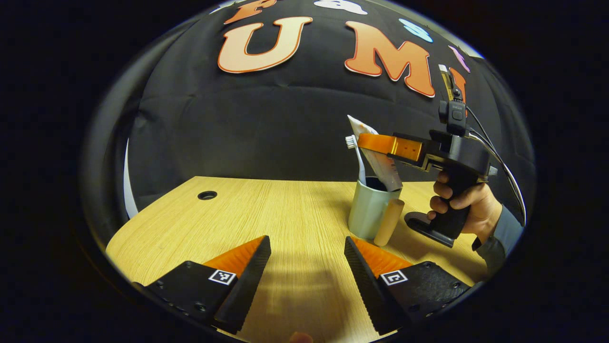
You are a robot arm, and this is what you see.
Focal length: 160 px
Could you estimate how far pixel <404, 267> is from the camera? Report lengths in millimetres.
About 71 mm.
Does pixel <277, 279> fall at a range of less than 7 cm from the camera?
No.
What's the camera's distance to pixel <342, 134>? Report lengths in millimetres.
About 441 mm.
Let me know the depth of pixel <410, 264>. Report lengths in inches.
About 2.9 in.
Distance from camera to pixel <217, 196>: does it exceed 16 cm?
Yes.
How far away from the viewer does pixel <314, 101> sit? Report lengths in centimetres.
About 39.2 cm.
